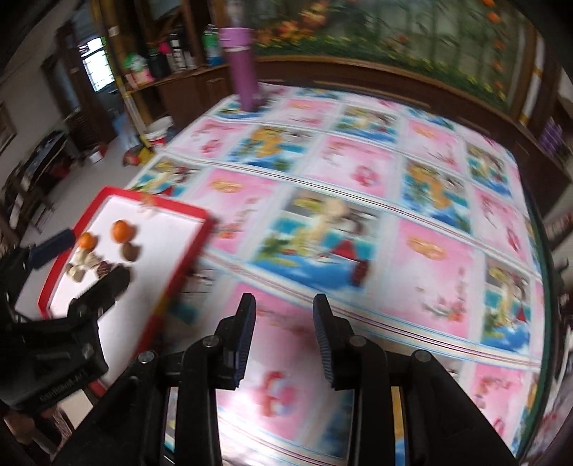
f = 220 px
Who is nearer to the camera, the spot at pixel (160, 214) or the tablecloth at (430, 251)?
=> the tablecloth at (430, 251)
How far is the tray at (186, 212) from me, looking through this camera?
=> 26.6cm
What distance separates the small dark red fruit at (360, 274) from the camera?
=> 21.9cm
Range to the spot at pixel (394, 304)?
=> 19.7cm
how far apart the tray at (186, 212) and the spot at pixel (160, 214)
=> 5.6cm
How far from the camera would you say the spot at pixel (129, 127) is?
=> 165.1cm
